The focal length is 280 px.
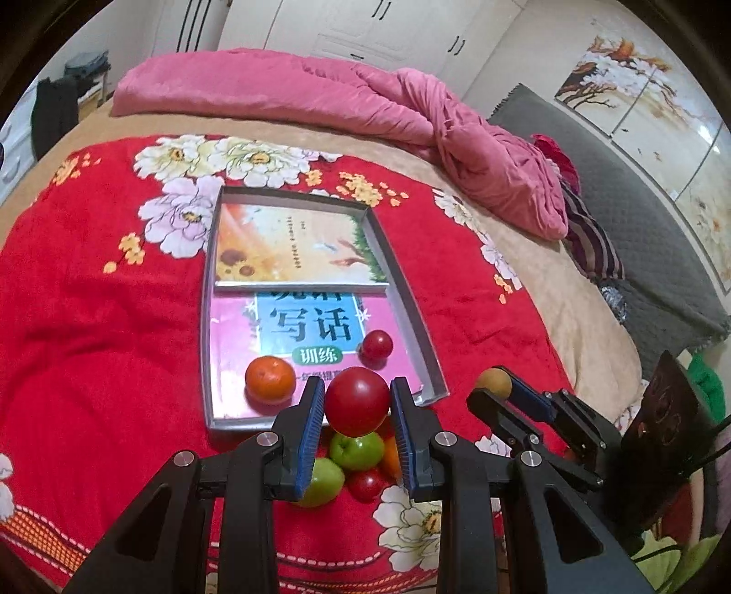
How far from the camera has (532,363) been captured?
1.318 feet

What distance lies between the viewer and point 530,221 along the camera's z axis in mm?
712

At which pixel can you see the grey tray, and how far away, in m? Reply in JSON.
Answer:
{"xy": [414, 310], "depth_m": 0.324}

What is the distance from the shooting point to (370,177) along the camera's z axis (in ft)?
1.61

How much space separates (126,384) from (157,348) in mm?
47

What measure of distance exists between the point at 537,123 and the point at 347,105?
1618 millimetres

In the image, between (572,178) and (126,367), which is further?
(572,178)

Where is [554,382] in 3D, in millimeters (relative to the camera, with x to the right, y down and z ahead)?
(330, 117, 385)

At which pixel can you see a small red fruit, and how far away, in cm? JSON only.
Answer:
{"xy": [376, 346], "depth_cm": 27.7}

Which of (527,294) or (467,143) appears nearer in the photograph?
(527,294)

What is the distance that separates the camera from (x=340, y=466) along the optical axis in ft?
0.68

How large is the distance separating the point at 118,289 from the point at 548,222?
1.02 meters

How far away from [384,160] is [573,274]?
75.4 cm

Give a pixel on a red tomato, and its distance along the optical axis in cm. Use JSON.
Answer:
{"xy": [357, 400], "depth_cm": 11.0}

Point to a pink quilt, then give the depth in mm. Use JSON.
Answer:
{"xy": [366, 105], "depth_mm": 612}

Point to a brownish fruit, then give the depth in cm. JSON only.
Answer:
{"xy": [494, 383], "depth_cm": 15.8}

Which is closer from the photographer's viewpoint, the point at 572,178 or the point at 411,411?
the point at 411,411

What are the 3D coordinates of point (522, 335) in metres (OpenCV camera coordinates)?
(0.271, 0.037, 0.415)

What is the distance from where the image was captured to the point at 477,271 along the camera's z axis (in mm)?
459

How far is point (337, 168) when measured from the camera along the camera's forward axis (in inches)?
18.70

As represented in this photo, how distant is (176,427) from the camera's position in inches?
7.01

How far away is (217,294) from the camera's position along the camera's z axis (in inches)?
10.23
